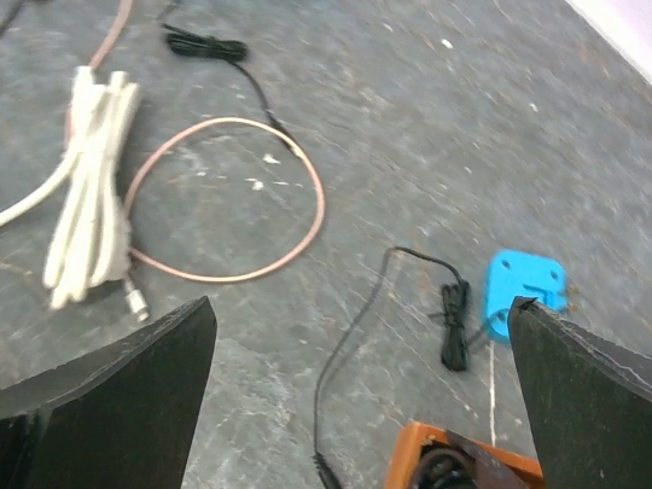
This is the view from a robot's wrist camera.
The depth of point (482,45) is 47.0 centimeters.
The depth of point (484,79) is 45.2 centimeters.
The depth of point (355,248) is 37.4 centimeters.
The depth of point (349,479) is 30.8 centimeters.
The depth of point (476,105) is 43.9 centimeters.
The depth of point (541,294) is 35.0 centimeters.
